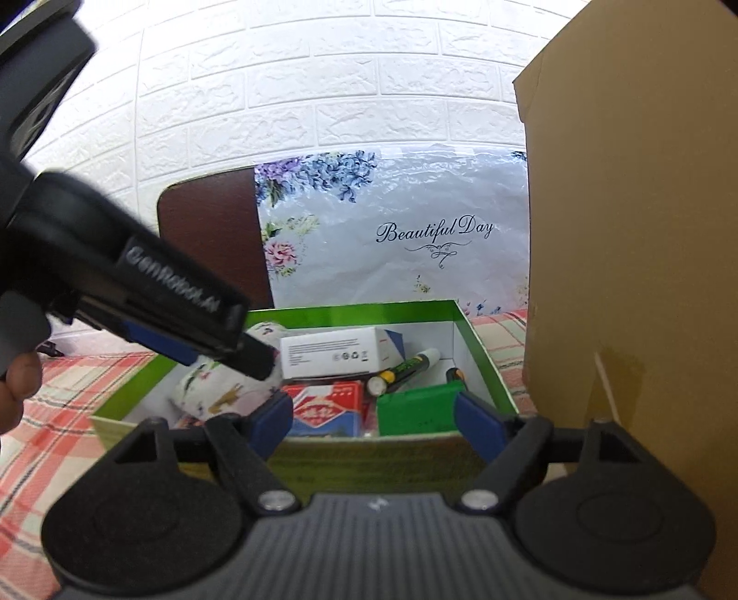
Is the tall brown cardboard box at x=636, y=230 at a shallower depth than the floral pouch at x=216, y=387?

Yes.

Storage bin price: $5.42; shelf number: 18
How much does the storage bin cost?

The storage bin costs $5.42.

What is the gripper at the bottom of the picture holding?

Nothing, it looks empty.

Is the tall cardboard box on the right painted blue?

No, it's plain brown.

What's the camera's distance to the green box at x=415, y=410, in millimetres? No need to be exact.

Depth: 205 mm.

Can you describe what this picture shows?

A black gripper faces an open green-rimmed box of small items on a checked cloth, with a tall cardboard box to the right and a white brick-patterned wall behind.

